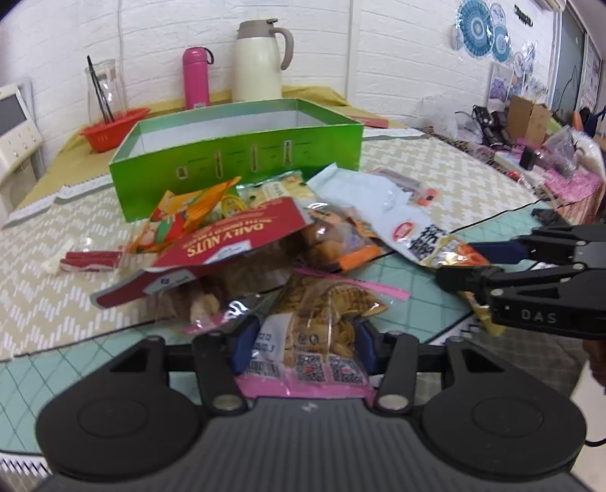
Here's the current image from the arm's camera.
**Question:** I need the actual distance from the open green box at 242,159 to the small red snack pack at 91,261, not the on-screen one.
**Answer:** Estimated: 17.6 centimetres.

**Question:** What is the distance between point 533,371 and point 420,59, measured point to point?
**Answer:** Roughly 109.0 centimetres.

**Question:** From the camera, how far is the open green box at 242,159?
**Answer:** Roughly 26.6 centimetres from the viewpoint.

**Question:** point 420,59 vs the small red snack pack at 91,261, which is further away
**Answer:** It would be point 420,59.

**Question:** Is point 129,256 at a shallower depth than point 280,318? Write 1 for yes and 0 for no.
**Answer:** 0

